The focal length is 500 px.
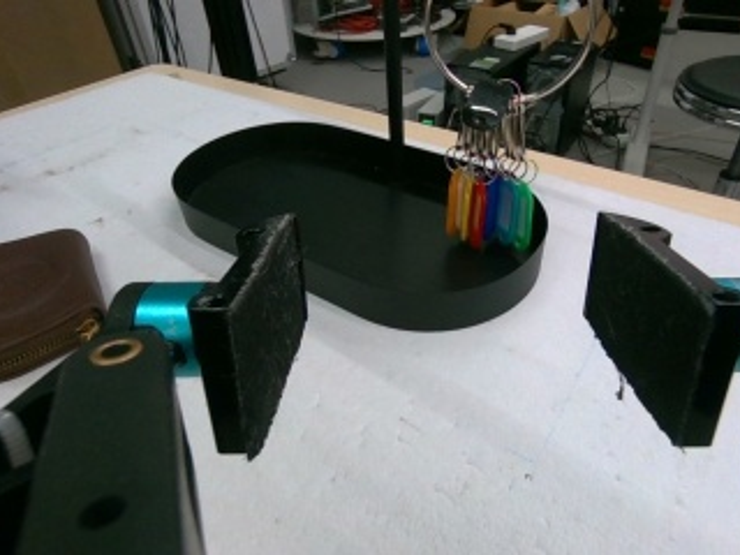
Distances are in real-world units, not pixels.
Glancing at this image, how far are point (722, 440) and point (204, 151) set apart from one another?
411 mm

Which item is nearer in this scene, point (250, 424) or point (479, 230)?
point (250, 424)

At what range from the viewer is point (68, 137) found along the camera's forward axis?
21.44 inches

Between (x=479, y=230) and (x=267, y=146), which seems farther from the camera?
(x=267, y=146)

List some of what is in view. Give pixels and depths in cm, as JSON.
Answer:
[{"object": "black oval tray", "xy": [322, 190], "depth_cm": 41.7}, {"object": "brown zip pouch", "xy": [1, 304], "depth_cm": 29.6}]

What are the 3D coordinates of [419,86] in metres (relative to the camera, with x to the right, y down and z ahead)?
(0.241, -0.910, 2.382)

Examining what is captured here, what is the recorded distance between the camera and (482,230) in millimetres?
318

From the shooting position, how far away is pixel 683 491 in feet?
0.668

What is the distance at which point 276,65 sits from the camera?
2453mm

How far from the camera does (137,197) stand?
43.6cm

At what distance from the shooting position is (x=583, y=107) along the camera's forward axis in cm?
183.8

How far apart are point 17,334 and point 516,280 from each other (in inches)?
10.70

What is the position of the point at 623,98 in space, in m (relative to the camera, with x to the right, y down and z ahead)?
(1.157, -0.819, 2.206)

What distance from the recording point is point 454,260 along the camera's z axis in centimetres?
33.2

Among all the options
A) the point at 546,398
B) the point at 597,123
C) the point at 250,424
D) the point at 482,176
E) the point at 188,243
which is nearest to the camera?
the point at 250,424

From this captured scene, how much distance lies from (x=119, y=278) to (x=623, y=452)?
32.1 cm

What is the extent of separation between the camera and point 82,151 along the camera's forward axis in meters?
0.515

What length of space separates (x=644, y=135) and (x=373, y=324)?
1691mm
